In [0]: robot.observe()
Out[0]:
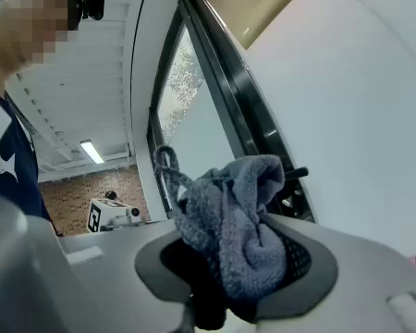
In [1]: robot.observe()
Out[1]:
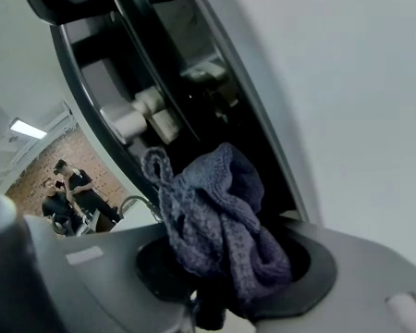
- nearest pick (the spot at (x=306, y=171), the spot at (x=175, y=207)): The spot at (x=306, y=171)
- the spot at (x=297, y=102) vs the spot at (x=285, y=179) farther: The spot at (x=285, y=179)
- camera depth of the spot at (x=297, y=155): 0.06 meters
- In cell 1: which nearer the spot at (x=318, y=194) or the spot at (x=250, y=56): The spot at (x=250, y=56)
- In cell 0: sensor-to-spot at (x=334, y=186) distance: 0.29 meters
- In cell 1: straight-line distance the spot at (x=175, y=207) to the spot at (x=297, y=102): 0.09 meters
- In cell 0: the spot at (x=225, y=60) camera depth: 0.50 meters
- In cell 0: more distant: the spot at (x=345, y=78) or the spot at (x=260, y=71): The spot at (x=260, y=71)
